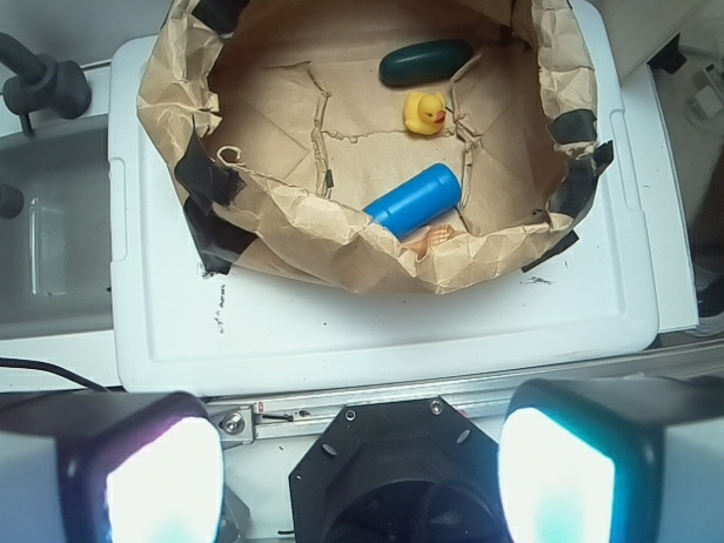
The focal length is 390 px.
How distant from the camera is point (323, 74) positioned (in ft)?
1.013

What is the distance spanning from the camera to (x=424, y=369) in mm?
292

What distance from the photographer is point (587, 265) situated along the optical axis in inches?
12.03

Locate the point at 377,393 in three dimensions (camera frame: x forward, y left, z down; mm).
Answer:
(293, -12, 92)

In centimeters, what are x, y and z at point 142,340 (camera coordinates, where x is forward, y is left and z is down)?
(28.9, 17.0, 5.3)

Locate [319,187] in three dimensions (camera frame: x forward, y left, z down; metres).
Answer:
(0.301, 0.033, -0.065)

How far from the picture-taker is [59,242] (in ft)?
1.026

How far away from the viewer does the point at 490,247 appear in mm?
186

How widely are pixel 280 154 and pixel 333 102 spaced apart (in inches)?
2.35

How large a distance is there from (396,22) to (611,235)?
0.792ft

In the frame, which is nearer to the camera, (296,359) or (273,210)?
(273,210)

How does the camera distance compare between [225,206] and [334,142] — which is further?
[334,142]

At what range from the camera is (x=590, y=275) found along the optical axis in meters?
0.305

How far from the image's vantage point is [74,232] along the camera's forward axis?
0.314 m

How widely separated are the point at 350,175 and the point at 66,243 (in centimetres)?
25.1

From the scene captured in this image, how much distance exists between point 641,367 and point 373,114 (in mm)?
295

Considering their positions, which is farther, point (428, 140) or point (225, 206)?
point (428, 140)

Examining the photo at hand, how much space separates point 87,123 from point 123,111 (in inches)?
1.87

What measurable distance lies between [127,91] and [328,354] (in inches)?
10.85

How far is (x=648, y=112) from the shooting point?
323mm

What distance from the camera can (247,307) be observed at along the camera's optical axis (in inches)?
11.57
